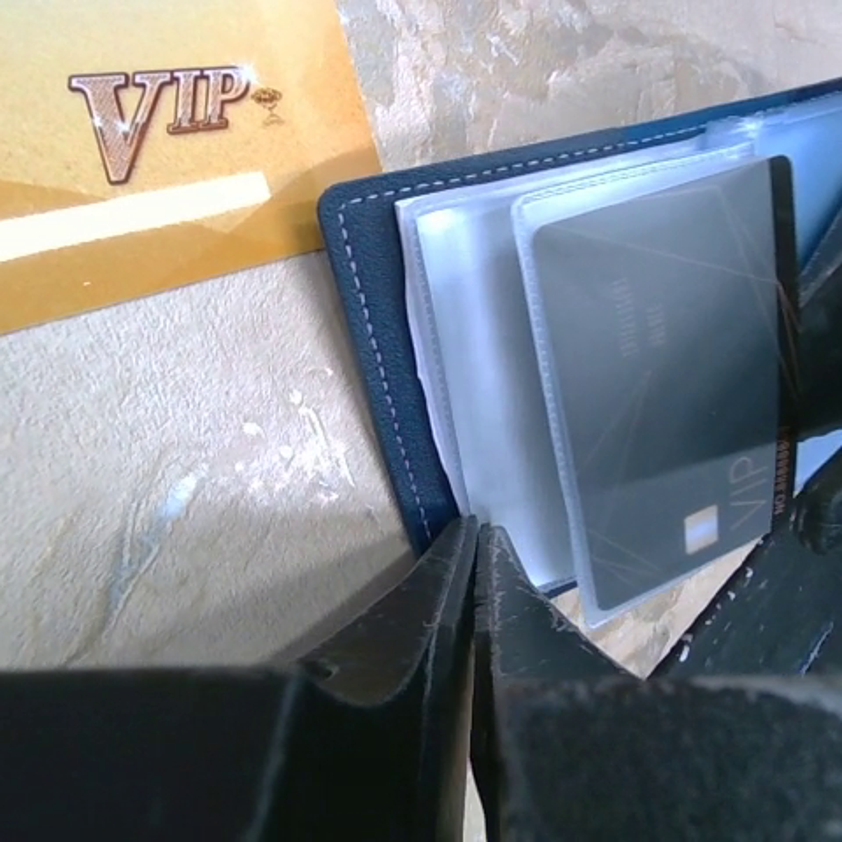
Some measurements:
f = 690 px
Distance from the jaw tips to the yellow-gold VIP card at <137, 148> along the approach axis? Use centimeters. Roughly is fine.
2 cm
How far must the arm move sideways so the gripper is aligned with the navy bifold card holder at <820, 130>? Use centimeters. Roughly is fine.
right 7 cm
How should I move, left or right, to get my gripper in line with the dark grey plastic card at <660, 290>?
right
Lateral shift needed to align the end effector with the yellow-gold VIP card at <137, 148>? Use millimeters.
left 49 mm
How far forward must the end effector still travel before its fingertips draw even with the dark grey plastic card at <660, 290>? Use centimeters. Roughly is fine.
2 cm
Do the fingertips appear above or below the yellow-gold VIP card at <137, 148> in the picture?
below
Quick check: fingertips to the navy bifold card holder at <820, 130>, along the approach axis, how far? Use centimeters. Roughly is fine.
6 cm
